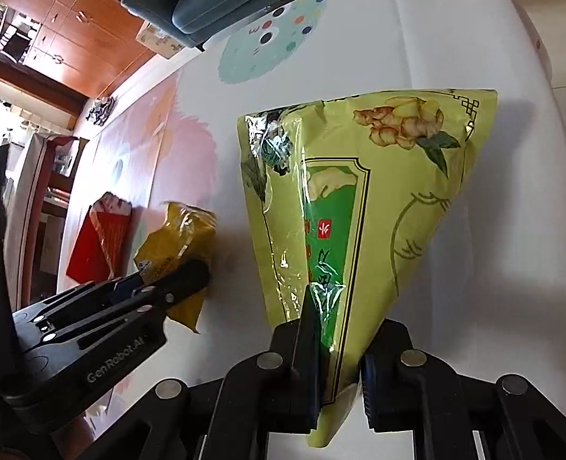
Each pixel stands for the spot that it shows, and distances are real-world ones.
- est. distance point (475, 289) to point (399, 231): 6.5cm
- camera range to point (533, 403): 4.9cm
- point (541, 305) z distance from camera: 9.8cm
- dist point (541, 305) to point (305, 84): 18.7cm
